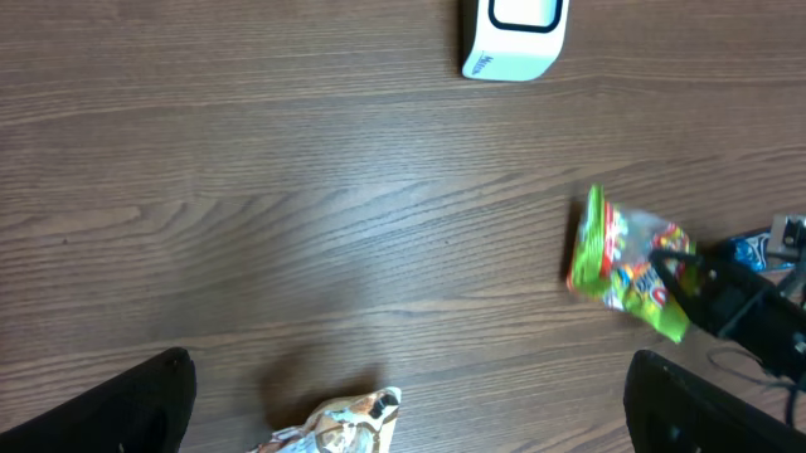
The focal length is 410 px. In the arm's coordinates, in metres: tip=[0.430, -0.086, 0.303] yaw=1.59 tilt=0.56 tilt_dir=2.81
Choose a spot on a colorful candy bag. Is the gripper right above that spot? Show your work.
Colorful candy bag: at (613, 276)
Going straight down, the gripper lands at: (336, 282)
Error right in the image ≈ 0.293 m
Error up in the image ≈ 0.006 m
Image right, in the arm's axes = (cos(yaw), sin(yaw)) = (cos(1.59), sin(1.59)) = (-0.019, 1.000)
Image up, in the arm's axes = (-sin(yaw), cos(yaw)) = (-1.000, -0.019)
Move = error right × image right + error up × image up = 0.293 × (-0.019, 1.000) + 0.006 × (-1.000, -0.019) = (-0.012, 0.293) m
Goal = tip + move = (0.430, -0.086) + (-0.012, 0.293) = (0.418, 0.207) m
Distance to move = √((-0.012)² + 0.293²) = 0.293 m
Lined up (within 0.02 m)? 0.293 ≥ 0.02, so no
